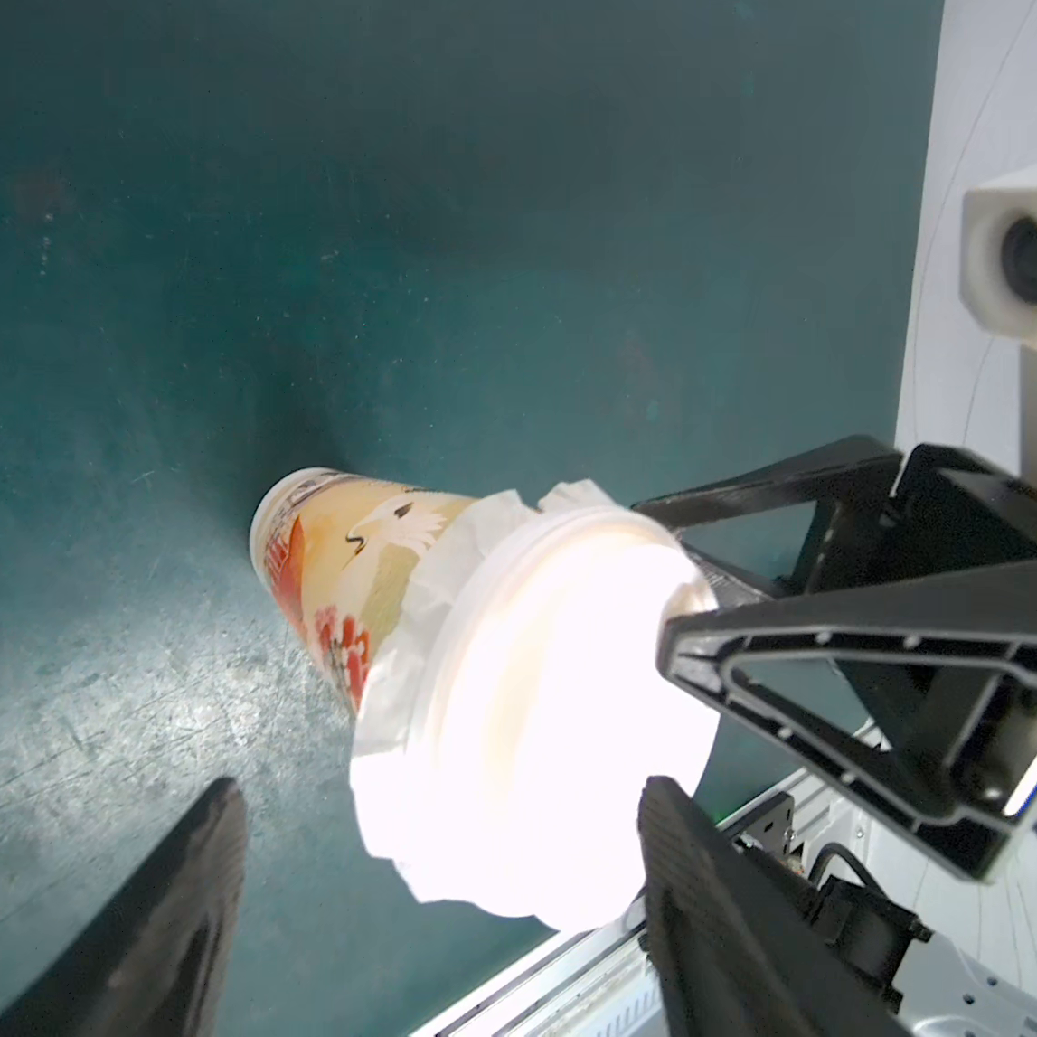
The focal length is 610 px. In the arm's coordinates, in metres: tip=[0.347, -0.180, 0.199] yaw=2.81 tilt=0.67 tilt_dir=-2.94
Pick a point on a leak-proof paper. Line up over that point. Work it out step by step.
Leak-proof paper: pixel (393, 694)
Going straight down, the gripper lands at: (356, 731)
Gap right in the image ≈ 0.008 m
Gap up in the image ≈ 0.005 m
Image right, in the arm's axes = (cos(yaw), sin(yaw)) = (cos(2.81), sin(2.81)) = (-0.946, 0.326)
Image up, in the arm's axes = (-sin(yaw), cos(yaw)) = (-0.326, -0.946)
Move = gap right · image right + gap up · image up = 0.008 · (-0.946, 0.326) + 0.005 · (-0.326, -0.946) = (-0.009, -0.002) m
Target = tip + move = (0.347, -0.180) + (-0.009, -0.002) = (0.338, -0.182) m
Distance to move = √((-0.009)² + (-0.002)²) = 0.009 m
Lined up already (within 0.02 m)? 0.009 < 0.02, so yes
